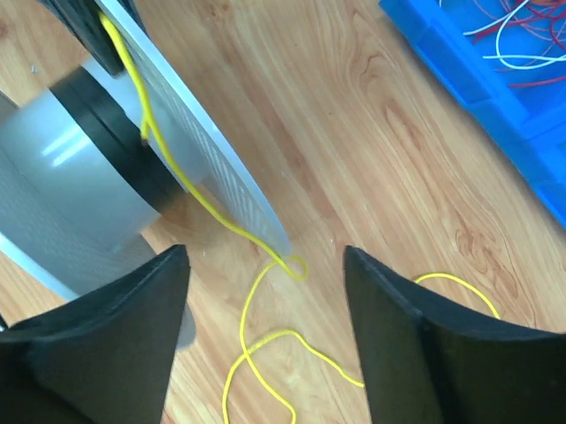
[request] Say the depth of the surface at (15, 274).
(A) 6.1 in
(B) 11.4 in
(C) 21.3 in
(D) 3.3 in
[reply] B
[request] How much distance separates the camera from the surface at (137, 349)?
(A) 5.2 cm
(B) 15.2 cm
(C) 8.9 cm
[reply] C
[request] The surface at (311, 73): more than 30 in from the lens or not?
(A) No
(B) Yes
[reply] A
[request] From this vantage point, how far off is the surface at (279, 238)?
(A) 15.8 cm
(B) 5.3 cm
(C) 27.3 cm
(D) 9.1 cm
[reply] A
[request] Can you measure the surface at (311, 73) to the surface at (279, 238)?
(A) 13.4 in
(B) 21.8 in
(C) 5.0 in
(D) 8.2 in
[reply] D
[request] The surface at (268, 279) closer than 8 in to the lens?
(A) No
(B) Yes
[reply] A
